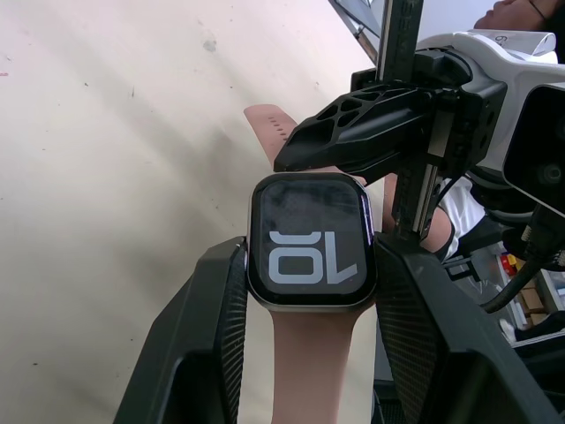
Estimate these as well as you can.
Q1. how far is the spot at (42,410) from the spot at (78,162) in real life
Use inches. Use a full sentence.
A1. distance from the spot at (78,162) to the spot at (42,410) is roughly 3.7 inches

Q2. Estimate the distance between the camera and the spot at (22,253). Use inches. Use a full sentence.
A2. The spot at (22,253) lies at roughly 4.7 inches from the camera.

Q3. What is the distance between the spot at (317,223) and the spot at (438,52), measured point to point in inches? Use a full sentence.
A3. The 3D distance between the spot at (317,223) and the spot at (438,52) comes to 4.1 inches.

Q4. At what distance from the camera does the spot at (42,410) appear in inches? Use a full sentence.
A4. The spot at (42,410) lies at roughly 4.1 inches from the camera.

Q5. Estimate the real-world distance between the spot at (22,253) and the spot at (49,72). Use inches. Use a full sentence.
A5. The segment joining the spot at (22,253) and the spot at (49,72) has a length of 3.5 inches.

